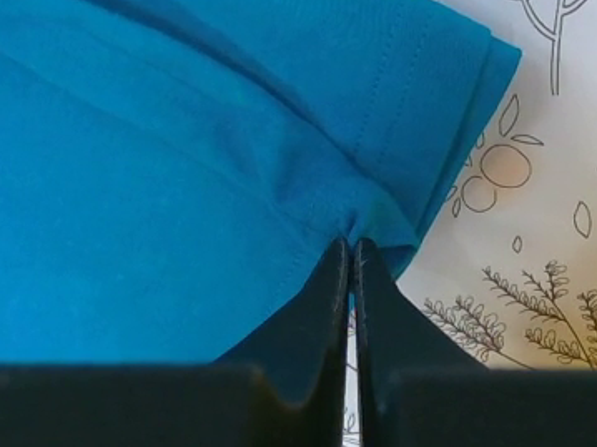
Prompt: how far past point x=414, y=429 is point x=391, y=142, depth-wise
Response: Roughly 12.6 centimetres farther from the camera.

Prompt: how far past point x=527, y=442 is point x=230, y=42, depth-wise
Response: Roughly 12.7 centimetres farther from the camera.

Prompt: What's the range from the camera to point x=366, y=37?
Response: That's 15.1 centimetres.

Prompt: From where this photo was taken, how far away is point x=365, y=17?
Response: Close to 14.9 centimetres.

Prompt: Work out how far point x=275, y=201 is from the camera's viewpoint.
Response: I'd estimate 17.3 centimetres.

Prompt: How much is the distance from point x=527, y=442 to point x=275, y=201?
Response: Somewhere around 14.3 centimetres.

